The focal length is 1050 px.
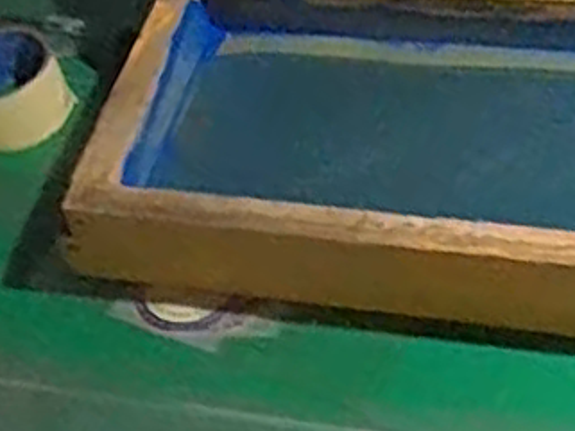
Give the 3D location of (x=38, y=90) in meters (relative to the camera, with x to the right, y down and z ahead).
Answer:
(-0.191, -0.095, 0.837)

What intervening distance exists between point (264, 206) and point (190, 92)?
6.11 inches

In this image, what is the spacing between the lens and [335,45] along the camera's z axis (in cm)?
75.0

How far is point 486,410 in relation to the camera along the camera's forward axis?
649mm

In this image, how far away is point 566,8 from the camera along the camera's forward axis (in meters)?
0.72

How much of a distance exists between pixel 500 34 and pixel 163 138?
0.24m

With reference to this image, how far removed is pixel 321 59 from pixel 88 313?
23.8 cm

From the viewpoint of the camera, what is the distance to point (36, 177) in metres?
0.81

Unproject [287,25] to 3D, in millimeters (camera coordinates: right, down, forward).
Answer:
(1, -134, 760)

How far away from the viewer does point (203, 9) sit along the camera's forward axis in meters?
0.78

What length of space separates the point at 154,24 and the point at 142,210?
176mm

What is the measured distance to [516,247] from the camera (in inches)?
22.81

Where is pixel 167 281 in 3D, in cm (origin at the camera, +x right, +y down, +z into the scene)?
(-7.7, 4.3, 68.6)

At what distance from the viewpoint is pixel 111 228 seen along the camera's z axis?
69.5 centimetres

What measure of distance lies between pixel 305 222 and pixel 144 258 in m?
0.14

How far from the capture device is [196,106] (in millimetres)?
739

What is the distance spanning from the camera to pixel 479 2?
2.446 ft
